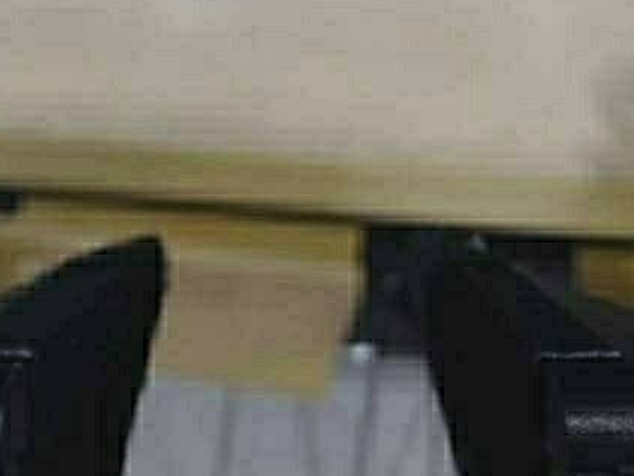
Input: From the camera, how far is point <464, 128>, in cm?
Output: 77.6
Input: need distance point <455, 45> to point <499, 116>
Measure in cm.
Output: 7.9
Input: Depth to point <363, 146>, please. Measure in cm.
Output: 77.3
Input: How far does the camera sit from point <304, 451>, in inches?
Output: 53.3
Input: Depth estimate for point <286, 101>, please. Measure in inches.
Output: 31.3
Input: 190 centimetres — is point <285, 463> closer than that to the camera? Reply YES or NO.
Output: YES.
